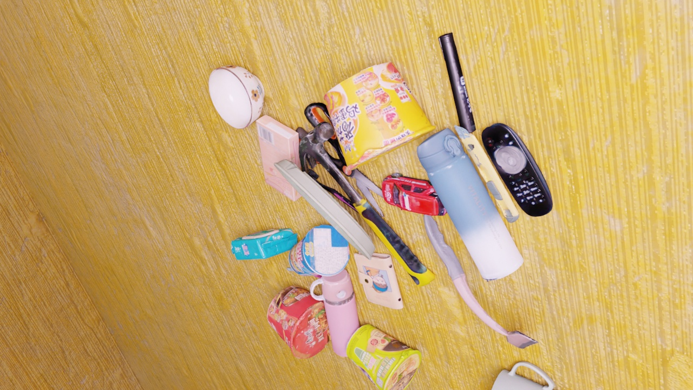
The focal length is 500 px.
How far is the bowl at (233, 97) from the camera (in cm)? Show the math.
Edges: (236, 66), (236, 128)
Physical size parallel to the image plane ≈ 11.3 cm
Size in the image = 128 - 66 = 62 px
Depth = focal length * physical size / size in the image = 500 * 11.3 / 62 = 91.1 cm
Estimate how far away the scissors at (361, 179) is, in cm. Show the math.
Edges: (310, 103), (384, 216)
Physical size parallel to the image plane ≈ 22.8 cm
Size in the image = sqrt((384 - 310)^2 + (216 - 103)^2) = 135 px
Depth = focal length * physical size / size in the image = 500 * 22.8 / 135 = 84.4 cm
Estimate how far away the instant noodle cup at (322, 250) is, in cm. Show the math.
Edges: (289, 253), (349, 253)
Physical size parallel to the image plane ≈ 11.8 cm
Size in the image = 349 - 289 = 60 px
Depth = focal length * physical size / size in the image = 500 * 11.8 / 60 = 98.3 cm
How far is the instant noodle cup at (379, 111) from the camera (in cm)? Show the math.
Edges: (346, 172), (435, 127)
Physical size parallel to the image plane ≈ 13.9 cm
Size in the image = sqrt((435 - 346)^2 + (172 - 127)^2) = 100 px
Depth = focal length * physical size / size in the image = 500 * 13.9 / 100 = 69.5 cm
